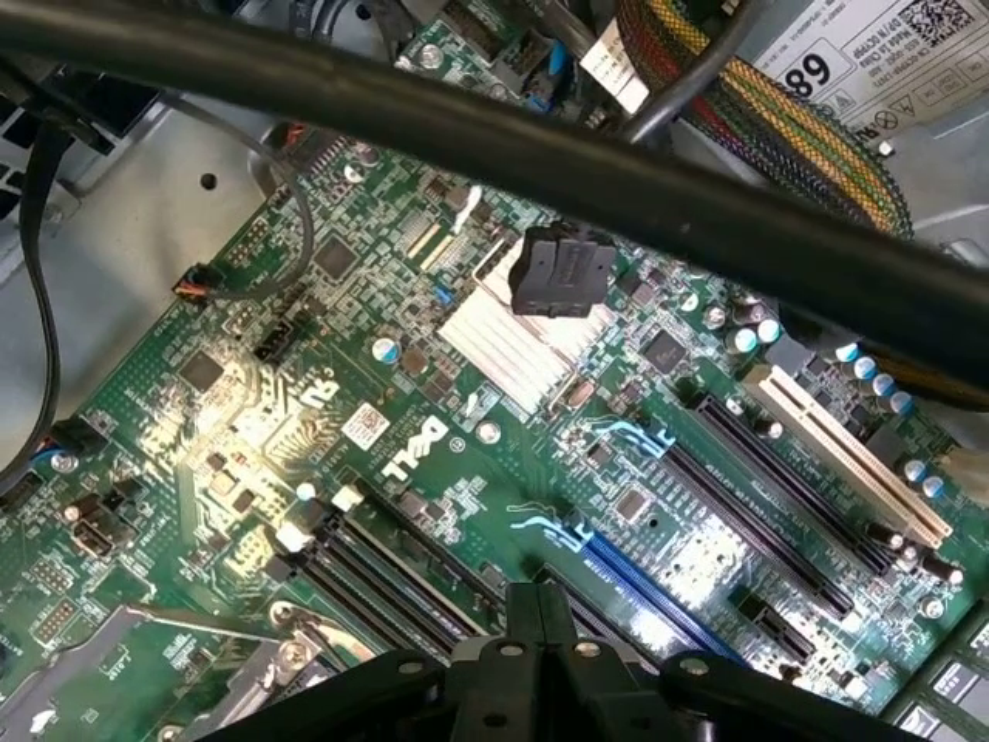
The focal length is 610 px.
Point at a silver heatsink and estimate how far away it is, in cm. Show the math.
Position in the image: (512, 336)
Edges: (477, 284), (572, 365)
Span in the image = √((572 − 477)² + (365 − 284)²) = 125 px
Actual span ≈ 4.2 cm
Depth = focal length × actual span ÷ span in the image = 610 × 4.2 ÷ 125 = 20.5 cm
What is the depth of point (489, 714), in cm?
8.4
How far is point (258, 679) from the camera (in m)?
0.200
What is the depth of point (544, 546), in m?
0.214
